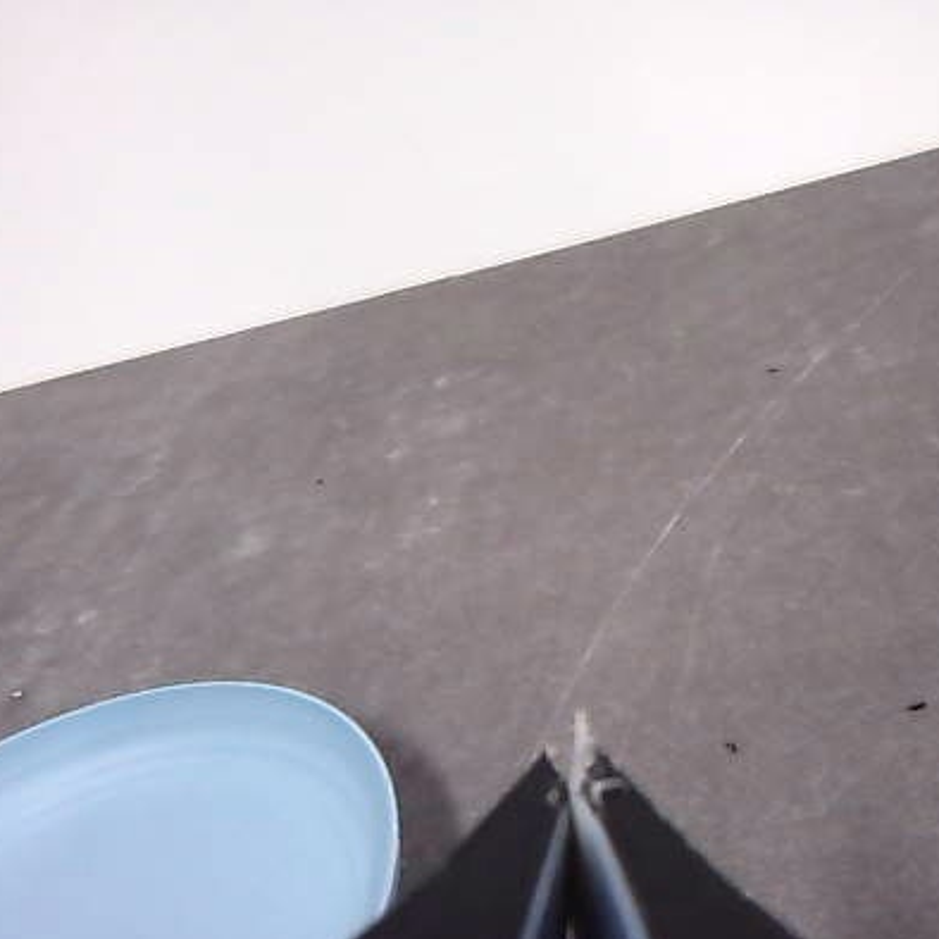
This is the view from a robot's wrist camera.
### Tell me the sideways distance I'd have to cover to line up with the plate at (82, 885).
Probably 14.4 centimetres to the left.

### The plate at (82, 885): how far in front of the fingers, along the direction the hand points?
About 14.8 centimetres along the axis.

